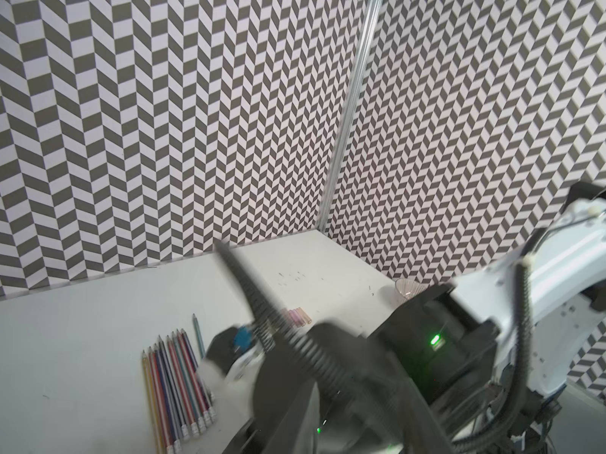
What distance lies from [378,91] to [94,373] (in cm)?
90.8

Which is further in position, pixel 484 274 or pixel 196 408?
pixel 196 408

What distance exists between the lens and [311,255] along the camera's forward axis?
2.708ft

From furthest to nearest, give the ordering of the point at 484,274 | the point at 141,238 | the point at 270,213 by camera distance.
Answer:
the point at 270,213 > the point at 141,238 > the point at 484,274

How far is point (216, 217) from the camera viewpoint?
745 millimetres

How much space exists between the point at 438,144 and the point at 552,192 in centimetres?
30.6

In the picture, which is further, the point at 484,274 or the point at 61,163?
the point at 61,163

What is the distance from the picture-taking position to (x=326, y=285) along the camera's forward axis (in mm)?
706

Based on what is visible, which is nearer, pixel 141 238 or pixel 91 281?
pixel 91 281

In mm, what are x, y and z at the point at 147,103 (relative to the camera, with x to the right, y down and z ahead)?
(-279, -211, 545)

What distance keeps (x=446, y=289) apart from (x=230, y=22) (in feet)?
2.06

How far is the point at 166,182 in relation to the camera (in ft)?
2.05

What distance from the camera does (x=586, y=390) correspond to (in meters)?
0.51

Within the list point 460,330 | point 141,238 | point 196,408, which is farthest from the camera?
point 141,238

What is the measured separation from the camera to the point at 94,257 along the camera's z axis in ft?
1.93

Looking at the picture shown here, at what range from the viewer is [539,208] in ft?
1.82

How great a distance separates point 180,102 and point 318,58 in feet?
1.30

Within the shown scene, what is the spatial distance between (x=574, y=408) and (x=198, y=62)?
42.78 inches

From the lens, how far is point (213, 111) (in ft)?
2.06

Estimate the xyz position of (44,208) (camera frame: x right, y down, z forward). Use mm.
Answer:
(-421, -25, 512)

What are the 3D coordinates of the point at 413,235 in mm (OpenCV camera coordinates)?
(379, 29, 813)

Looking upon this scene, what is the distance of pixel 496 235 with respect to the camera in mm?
636

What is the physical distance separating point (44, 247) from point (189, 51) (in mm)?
420
